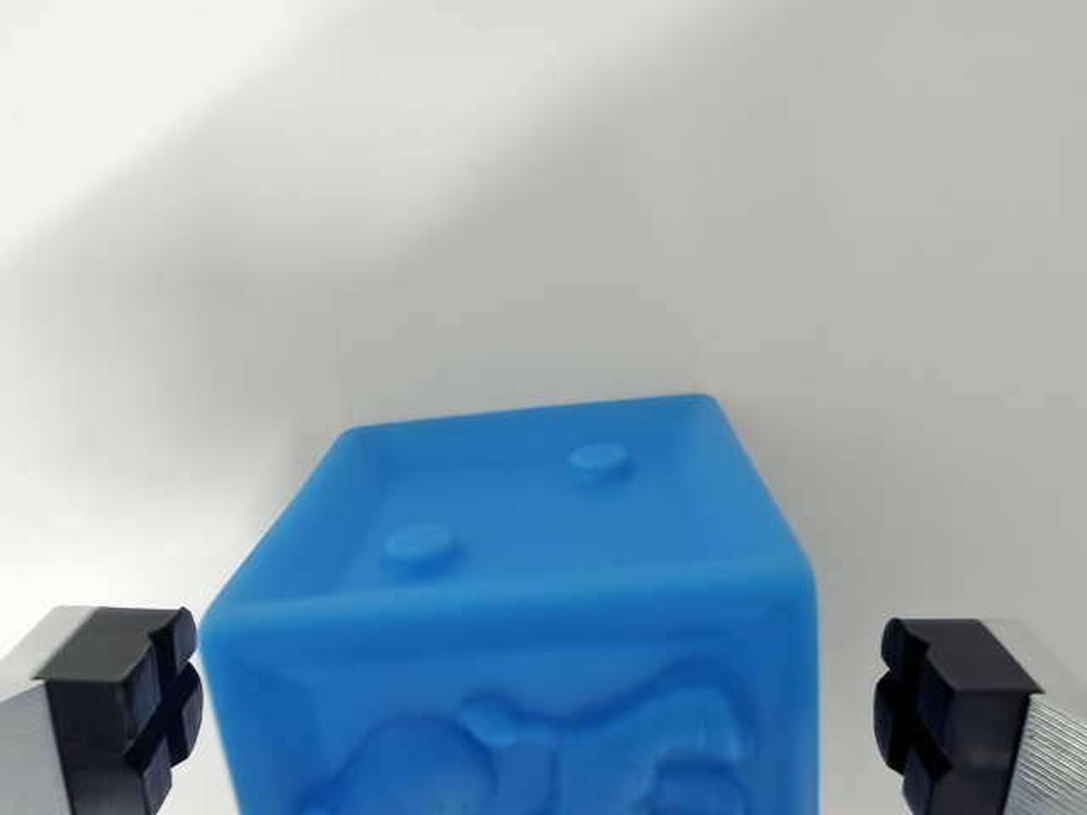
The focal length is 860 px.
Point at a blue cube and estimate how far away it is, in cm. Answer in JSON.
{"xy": [546, 610], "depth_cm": 7.6}
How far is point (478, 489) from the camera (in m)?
0.101
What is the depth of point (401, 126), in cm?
11.0
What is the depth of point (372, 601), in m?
0.077
